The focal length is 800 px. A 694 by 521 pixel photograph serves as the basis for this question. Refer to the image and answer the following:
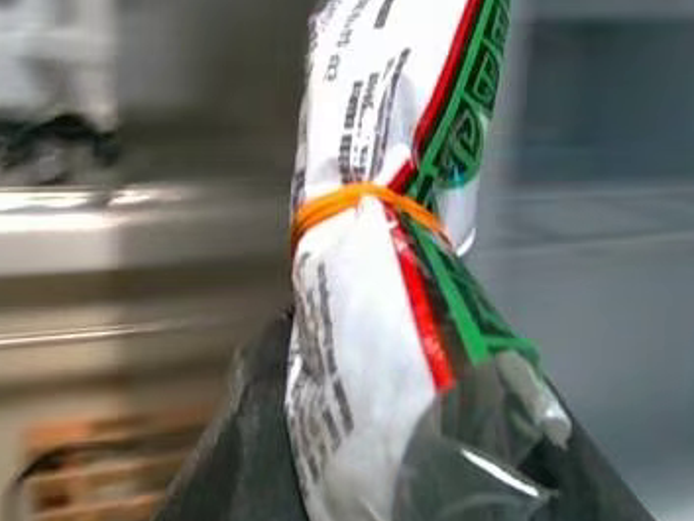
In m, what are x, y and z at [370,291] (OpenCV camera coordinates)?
(0.002, 0.003, 0.065)

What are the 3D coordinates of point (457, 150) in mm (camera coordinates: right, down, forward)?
(12, -12, 91)

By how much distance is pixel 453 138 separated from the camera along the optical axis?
0.298ft

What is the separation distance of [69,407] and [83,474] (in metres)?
0.080

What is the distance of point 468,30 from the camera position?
9.7 cm

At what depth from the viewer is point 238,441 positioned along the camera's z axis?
6.4 centimetres

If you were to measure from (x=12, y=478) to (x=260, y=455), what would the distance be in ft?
2.112

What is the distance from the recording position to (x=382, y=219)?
0.072 meters

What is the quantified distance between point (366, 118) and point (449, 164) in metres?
0.010

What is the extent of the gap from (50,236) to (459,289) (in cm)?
56.9

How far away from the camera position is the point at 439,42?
3.68 inches

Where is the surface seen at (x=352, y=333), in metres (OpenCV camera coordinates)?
(0.000, 0.006, 0.064)

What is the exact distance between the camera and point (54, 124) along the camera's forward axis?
0.880m

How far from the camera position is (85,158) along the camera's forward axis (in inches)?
31.07

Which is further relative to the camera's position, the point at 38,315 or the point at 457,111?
the point at 38,315

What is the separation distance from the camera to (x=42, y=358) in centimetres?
61.1

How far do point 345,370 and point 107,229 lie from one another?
1.877ft

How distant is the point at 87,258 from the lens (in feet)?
1.961
